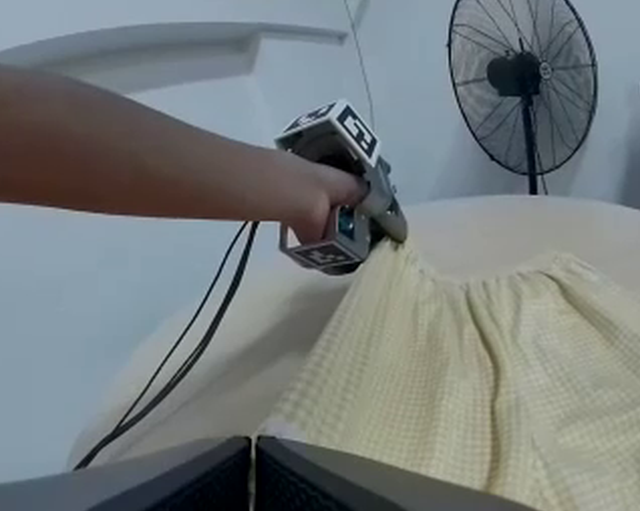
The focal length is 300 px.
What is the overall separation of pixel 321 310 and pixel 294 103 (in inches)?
43.05

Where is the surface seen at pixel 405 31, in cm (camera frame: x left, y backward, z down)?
(-46.9, -139.2, -114.0)

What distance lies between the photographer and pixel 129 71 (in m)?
0.768

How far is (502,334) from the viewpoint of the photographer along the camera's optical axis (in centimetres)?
31.4

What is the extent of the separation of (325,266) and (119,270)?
73.8 centimetres

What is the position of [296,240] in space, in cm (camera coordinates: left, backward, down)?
(2.3, -31.3, -1.6)

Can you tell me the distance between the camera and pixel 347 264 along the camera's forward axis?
0.328 meters

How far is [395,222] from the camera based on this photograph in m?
0.364

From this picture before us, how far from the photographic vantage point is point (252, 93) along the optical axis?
1.178m

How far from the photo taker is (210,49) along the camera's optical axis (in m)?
0.998

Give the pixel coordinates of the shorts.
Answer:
[562, 393]

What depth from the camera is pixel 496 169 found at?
4.958 ft

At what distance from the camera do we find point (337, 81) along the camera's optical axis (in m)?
1.457

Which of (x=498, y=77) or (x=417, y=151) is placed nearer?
(x=498, y=77)

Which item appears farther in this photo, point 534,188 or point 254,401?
point 534,188

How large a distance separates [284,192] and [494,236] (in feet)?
1.511

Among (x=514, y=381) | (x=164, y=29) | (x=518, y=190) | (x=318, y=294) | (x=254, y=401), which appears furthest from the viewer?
(x=518, y=190)

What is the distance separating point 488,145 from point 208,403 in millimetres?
1163
